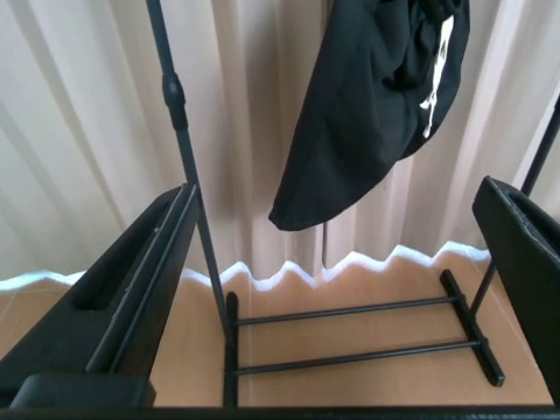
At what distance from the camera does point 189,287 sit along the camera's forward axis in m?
1.394

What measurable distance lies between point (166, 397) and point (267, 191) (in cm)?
65.2

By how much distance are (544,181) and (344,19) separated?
0.981 meters

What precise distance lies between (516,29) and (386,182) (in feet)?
1.651

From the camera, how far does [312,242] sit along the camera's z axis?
4.131 feet

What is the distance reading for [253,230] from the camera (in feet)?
4.138

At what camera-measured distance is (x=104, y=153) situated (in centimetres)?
110.5

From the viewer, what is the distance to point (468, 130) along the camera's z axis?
40.66 inches

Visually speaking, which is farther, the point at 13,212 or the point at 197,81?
the point at 13,212

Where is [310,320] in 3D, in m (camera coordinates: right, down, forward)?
(0.105, 0.370, 1.271)

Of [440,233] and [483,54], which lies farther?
[440,233]

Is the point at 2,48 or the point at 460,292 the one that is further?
the point at 460,292

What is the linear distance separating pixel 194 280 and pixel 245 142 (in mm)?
606

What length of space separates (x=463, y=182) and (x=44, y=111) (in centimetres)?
121.3

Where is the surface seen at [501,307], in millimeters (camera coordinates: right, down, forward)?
(773, 341, 1267)

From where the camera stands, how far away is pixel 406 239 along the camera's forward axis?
132.0cm

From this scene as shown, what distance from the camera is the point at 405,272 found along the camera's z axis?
1394 mm

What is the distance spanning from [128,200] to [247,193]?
36.8 centimetres

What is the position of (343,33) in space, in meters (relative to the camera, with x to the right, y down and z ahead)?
(0.089, -0.247, 0.524)

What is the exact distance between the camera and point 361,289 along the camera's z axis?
134.7cm

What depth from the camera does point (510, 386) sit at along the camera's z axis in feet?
3.472
